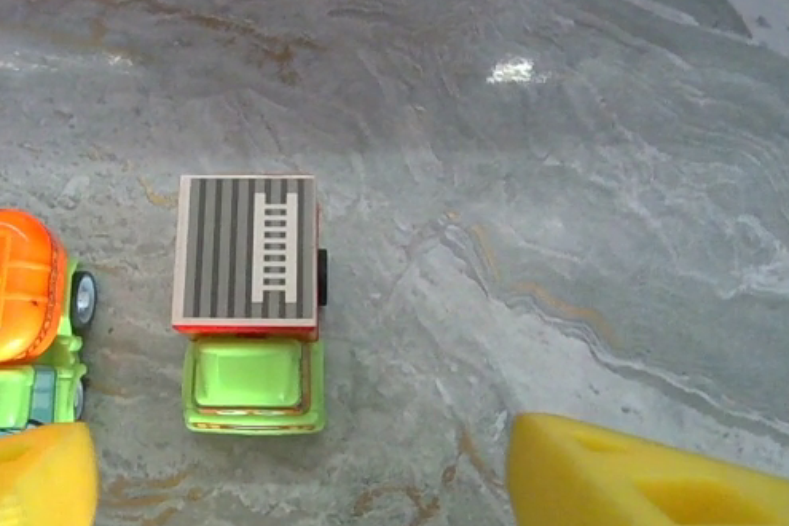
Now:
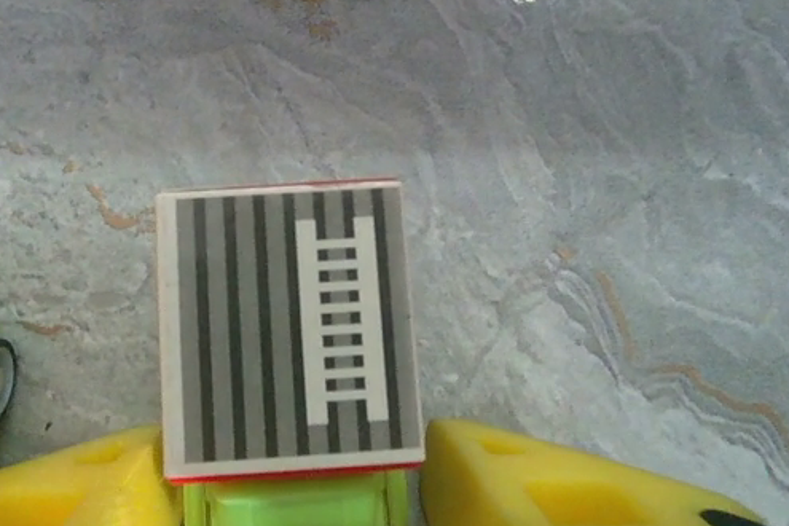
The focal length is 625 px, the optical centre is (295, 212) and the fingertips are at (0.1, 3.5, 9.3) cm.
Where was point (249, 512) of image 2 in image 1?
[217, 358]
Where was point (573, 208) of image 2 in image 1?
[456, 185]
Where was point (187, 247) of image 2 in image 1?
[194, 205]
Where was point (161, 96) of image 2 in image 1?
[186, 122]
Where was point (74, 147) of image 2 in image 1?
[129, 154]
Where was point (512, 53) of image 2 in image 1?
[413, 89]
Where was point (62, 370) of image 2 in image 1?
[120, 294]
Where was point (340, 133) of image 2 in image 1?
[301, 142]
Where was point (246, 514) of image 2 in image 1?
[215, 359]
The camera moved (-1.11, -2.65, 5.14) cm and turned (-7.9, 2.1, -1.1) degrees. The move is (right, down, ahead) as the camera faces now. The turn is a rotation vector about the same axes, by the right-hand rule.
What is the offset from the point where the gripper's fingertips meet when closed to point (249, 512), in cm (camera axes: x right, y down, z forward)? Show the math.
Match in image 1: (217, 358)
Lens distortion: small
With the camera's turn undone = (217, 358) rotated by (7.9, -2.1, 1.1) degrees = (194, 268)
Shift in y = 268 - 512 = -244 px
Pixels from centre = 268 - 212 = 56 px
Depth = (focal length · move down - pixels from centre · move ahead) / shift = (625 · (-2.65) - 56 · 5.14) / (-244) = (-1656.25 - 287.84) / (-244) = -1944.09 / (-244) = 8.0 cm
Right of the camera = (x - centre x) · depth / focal length = (249 - 295) · 8.0 / 625 = -0.6 cm
Down from the camera = (y - centre y) · depth / focal length = (512 - 212) · 8.0 / 625 = 3.8 cm
From the fingertips = (right, down, depth) - fingertips = (-0.6, 3.8, 8.0) - (0.1, 3.5, 9.3) = (-0.7, 0.3, -1.3) cm
Is that point where the fingertips would close? yes
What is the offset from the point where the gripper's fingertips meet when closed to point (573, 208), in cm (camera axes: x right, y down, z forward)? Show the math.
Match in image 1: (456, 185)
Lens distortion: small
With the camera's turn undone = (456, 185) rotated by (7.9, -2.1, 1.1) degrees = (435, 101)
Shift in x = 435 - 573 = -138 px
Pixels from centre = 435 - 295 = 140 px
Depth = (focal length · move right - pixels from centre · move ahead) / shift = (625 · (-1.11) - 140 · 5.14) / (-138) = (-693.75 - 719.6) / (-138) = -1413.35 / (-138) = 10.2 cm
Right of the camera = (x - centre x) · depth / focal length = (573 - 295) · 10.2 / 625 = 4.5 cm
Down from the camera = (y - centre y) · depth / focal length = (208 - 212) · 10.2 / 625 = -0.1 cm
From the fingertips = (right, down, depth) - fingertips = (4.5, -0.1, 10.2) - (0.1, 3.5, 9.3) = (4.4, -3.6, 0.9) cm
Is that point where the fingertips would close? no
